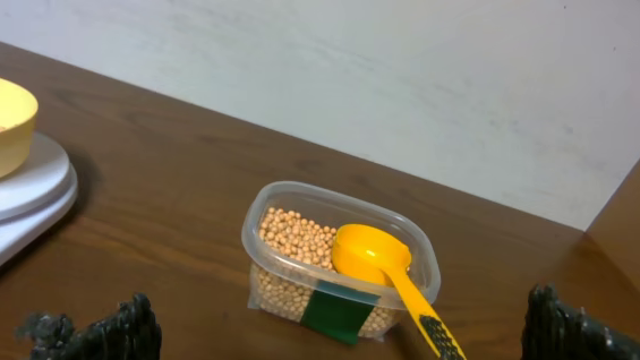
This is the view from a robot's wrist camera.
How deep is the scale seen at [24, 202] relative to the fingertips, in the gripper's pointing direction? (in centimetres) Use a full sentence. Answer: The approach depth from the fingertips to the scale seen at [24, 202] is about 16.6 centimetres.
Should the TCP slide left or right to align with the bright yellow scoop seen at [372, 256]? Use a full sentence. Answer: Relative to the gripper, the bright yellow scoop seen at [372, 256] is on the right.
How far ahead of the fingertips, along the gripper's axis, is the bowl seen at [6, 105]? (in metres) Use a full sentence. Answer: Measured along the approach axis, the fingertips are short of the bowl seen at [6, 105] by 0.231 metres.
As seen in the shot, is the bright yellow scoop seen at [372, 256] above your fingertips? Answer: Yes.
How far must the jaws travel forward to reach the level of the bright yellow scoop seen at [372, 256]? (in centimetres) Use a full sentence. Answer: The fingertips would draw even with the bright yellow scoop seen at [372, 256] after a forward move of 17.2 centimetres.
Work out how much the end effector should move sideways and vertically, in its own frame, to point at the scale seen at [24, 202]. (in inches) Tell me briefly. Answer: It's 8.9 inches to the left and 1.5 inches down.
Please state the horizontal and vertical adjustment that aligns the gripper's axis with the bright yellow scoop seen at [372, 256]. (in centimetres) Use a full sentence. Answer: The gripper should go 2.8 centimetres to the right and 8.7 centimetres down.
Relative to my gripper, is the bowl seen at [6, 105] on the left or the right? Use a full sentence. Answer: Relative to the end effector, the bowl seen at [6, 105] falls on the left.
